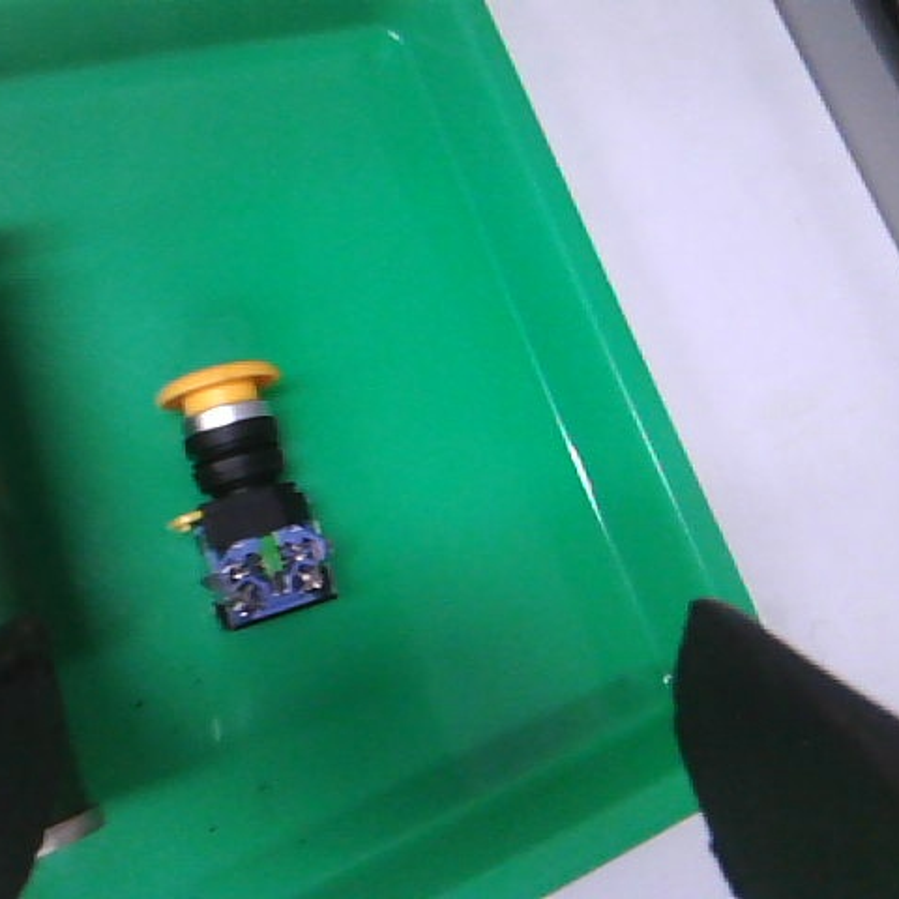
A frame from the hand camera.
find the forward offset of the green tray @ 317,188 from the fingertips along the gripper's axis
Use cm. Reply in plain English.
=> To be level with the green tray @ 317,188, the gripper must still advance 26.6 cm.
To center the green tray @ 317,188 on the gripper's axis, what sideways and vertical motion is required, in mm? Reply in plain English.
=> The sideways and vertical offset from the gripper's axis to the green tray @ 317,188 is 22 mm to the left and 33 mm up.
